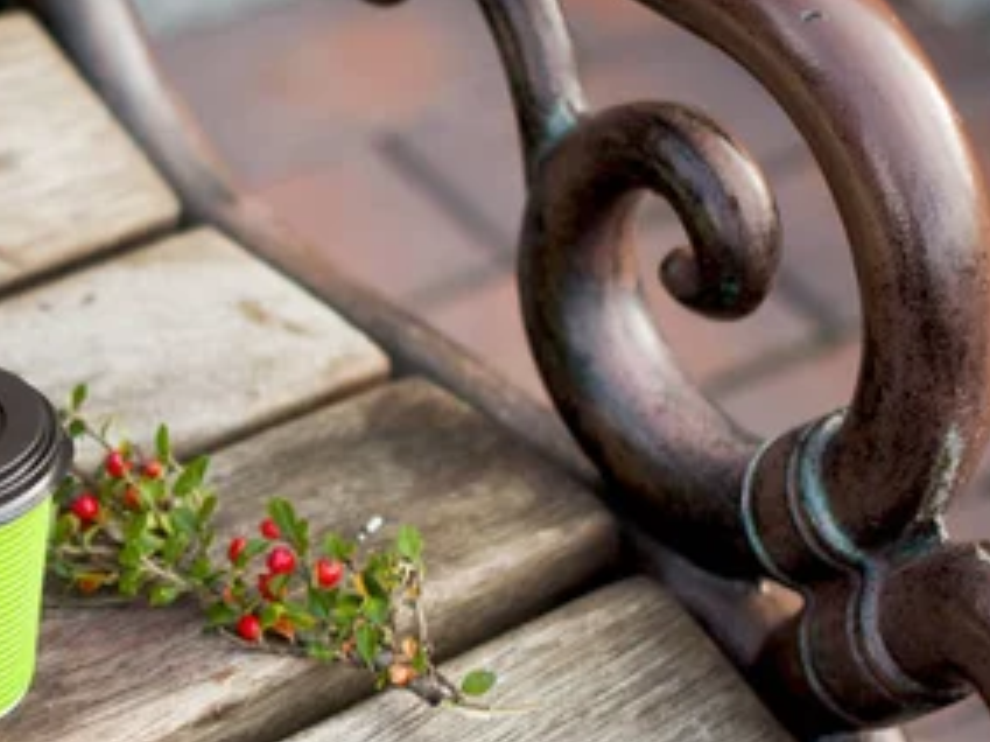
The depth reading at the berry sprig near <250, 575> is 44.0 in.
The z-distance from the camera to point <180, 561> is 43.8 in.
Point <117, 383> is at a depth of 47.5 in.
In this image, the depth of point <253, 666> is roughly 43.1 in.
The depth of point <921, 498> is 41.7 in.
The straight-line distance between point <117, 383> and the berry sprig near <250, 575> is 4.5 in.
